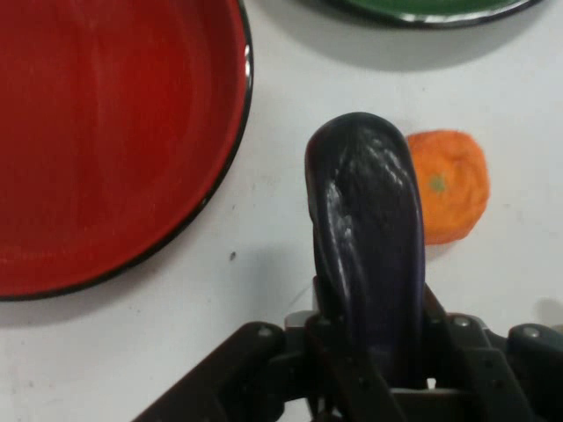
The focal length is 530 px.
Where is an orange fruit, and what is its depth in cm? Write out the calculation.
Position in the image: (450, 185)
Edge pixels: (443, 130), (462, 238)
Apparent span = sqrt((462 - 443)^2 + (238 - 130)^2) = 110 px
Physical span: about 5.7 cm
Distance from the camera = focal length * physical span / apparent span = 530 * 5.7 / 110 = 27.5 cm
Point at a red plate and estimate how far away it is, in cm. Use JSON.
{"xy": [105, 140], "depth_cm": 30.2}
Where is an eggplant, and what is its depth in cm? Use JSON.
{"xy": [369, 237], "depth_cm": 15.0}
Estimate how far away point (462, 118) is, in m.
0.310
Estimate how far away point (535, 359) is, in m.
0.132
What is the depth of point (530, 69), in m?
0.313
